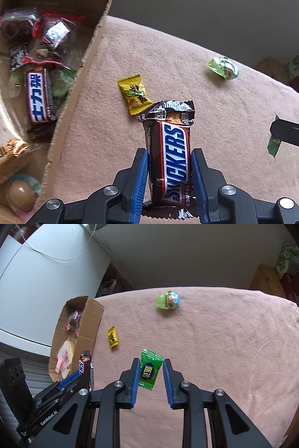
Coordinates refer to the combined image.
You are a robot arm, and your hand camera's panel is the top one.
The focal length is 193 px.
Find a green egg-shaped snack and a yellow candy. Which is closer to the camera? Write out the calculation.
Green egg-shaped snack: at (223, 67), depth ≈ 28.0 cm
Yellow candy: at (134, 92), depth ≈ 21.5 cm
Compare the depths: 21.5 < 28.0
Closer: yellow candy
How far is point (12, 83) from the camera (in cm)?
15.7
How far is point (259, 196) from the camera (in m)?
0.232
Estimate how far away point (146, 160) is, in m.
0.111
